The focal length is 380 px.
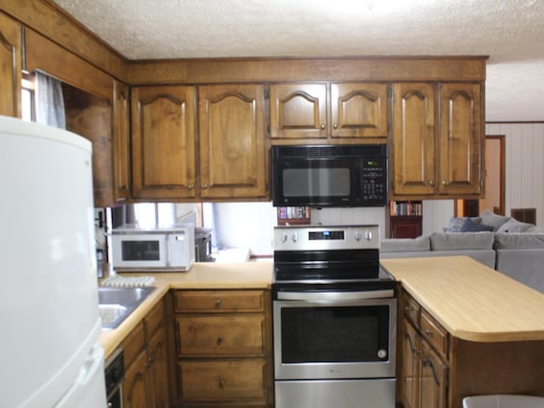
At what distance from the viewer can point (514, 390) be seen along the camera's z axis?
162cm

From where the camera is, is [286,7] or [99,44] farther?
[99,44]

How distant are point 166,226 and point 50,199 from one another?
6.01 ft

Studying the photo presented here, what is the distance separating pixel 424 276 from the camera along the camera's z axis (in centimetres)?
226

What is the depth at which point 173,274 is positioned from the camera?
245cm

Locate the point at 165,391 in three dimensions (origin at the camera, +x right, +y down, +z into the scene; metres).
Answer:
(-0.61, 1.08, 2.20)

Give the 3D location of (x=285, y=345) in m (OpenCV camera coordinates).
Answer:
(0.08, 0.83, 2.23)

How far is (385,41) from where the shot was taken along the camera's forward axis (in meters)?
2.13

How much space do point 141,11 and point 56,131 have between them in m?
1.20

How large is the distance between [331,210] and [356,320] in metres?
4.00

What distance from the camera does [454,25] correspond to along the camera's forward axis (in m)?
1.91

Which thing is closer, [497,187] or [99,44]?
[99,44]

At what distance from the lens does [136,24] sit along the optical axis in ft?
6.20

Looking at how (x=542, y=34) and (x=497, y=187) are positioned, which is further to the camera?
(x=497, y=187)

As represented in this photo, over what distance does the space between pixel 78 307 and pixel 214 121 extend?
1.79 m

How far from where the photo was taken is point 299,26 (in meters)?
1.91

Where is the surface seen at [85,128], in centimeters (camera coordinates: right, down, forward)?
(-112, -45, 231)

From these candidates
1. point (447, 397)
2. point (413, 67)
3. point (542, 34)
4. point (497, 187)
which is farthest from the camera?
point (497, 187)

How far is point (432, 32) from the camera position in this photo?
2.00 m

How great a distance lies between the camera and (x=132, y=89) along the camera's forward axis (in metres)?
2.49

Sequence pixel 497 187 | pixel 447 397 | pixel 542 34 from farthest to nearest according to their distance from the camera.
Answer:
1. pixel 497 187
2. pixel 542 34
3. pixel 447 397

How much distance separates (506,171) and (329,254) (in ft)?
17.3

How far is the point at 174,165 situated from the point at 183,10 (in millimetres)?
1014
